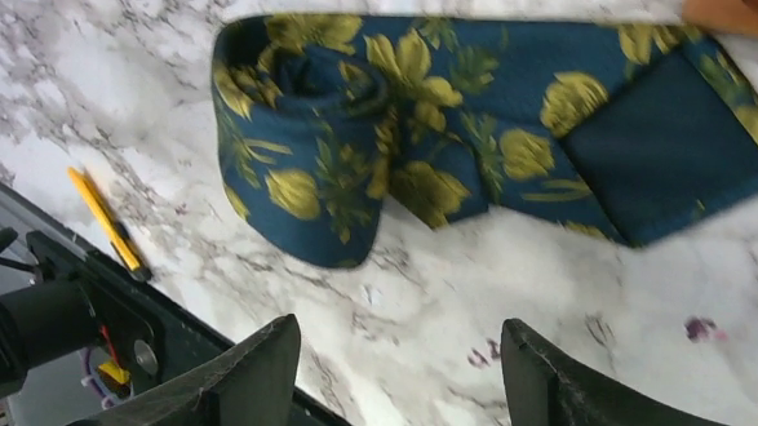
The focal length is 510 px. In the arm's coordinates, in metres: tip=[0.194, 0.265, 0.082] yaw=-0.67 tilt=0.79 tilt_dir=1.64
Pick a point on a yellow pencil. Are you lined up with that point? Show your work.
Yellow pencil: at (116, 231)
Going straight down, the gripper lands at: (501, 267)
Error right in the picture ≈ -0.295 m
Error up in the picture ≈ -0.021 m (as if seen from straight overhead; perspective puts the point's pixel above the landing spot)
Picture right, in the arm's axes = (cos(yaw), sin(yaw)) = (cos(-0.67), sin(-0.67)) = (0.784, -0.621)
Picture up, in the arm's axes = (-sin(yaw), cos(yaw)) = (0.621, 0.784)
Move = error right · picture right + error up · picture up = -0.295 · (0.784, -0.621) + (-0.021) · (0.621, 0.784) = (-0.244, 0.167) m
New position = tip + move = (0.194, 0.265) + (-0.244, 0.167) = (-0.050, 0.432) m
Length of the move = √((-0.244)² + 0.167²) = 0.296 m
Lined up (within 0.02 m)? 0.296 ≥ 0.02, so no
